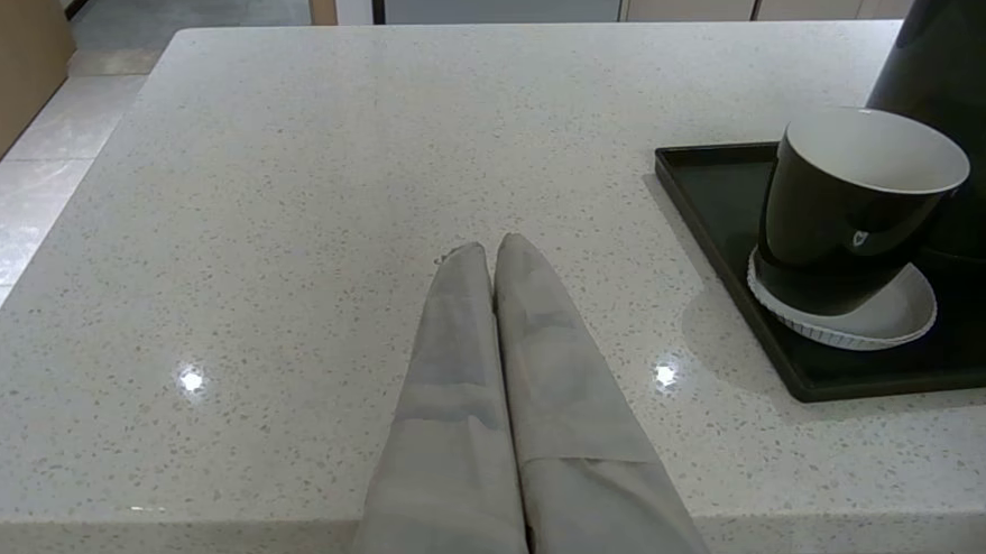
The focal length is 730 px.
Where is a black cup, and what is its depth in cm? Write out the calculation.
Pixel: (858, 197)
Edge pixels: (777, 297), (901, 116)
Apparent span = sqrt((901 - 777)^2 + (297 - 116)^2) = 219 px
Real span: about 11.9 cm
Depth = focal length * real span / apparent span = 730 * 11.9 / 219 = 39.7 cm
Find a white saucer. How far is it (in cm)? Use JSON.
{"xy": [894, 319], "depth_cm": 42.0}
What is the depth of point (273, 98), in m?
0.654
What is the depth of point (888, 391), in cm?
38.8
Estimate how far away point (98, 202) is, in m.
0.526
